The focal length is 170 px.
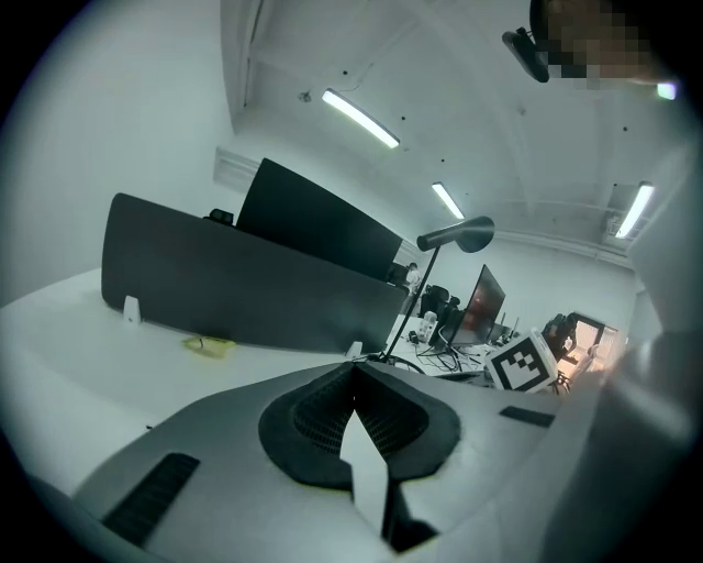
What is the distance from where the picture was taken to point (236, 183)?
94.69 inches

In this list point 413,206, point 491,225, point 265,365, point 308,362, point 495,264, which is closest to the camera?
point 265,365

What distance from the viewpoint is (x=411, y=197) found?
3891 mm

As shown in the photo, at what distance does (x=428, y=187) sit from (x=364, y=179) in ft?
4.955

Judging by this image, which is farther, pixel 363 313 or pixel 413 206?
pixel 413 206

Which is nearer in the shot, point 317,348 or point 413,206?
point 317,348

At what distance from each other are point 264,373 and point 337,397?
11.72 inches

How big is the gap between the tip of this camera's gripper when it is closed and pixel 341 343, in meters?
0.382

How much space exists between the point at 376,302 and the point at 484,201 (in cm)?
422.1

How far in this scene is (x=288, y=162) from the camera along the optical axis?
253.4cm

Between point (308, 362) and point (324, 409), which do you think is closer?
point (324, 409)

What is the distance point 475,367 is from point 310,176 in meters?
3.515

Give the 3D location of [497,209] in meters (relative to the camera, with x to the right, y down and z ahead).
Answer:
(3.325, -1.642, 2.942)

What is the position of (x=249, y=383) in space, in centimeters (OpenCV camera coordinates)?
(-19.2, 19.1, 24.9)

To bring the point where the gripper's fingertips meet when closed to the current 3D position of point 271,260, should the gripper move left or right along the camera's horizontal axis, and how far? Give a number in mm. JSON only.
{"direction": "left", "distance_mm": 176}

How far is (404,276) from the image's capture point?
166.8 cm

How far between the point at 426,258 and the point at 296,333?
4.667m

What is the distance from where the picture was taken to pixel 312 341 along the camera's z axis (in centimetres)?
41.9

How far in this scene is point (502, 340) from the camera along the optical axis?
190.6cm

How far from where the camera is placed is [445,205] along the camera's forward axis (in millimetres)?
3705

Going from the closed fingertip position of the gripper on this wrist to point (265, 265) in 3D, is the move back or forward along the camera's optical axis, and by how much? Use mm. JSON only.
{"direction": "forward", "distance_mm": 206}

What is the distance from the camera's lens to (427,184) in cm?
324.0

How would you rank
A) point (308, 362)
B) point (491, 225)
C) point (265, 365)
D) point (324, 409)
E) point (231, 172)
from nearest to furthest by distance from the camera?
point (324, 409)
point (265, 365)
point (308, 362)
point (491, 225)
point (231, 172)

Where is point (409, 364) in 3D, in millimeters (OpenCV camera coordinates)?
(209, 315, 563)

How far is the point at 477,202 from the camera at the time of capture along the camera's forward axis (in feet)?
10.163

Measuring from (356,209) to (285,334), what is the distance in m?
0.458

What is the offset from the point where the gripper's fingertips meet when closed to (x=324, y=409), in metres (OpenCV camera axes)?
(-0.023, 0.014, -0.037)
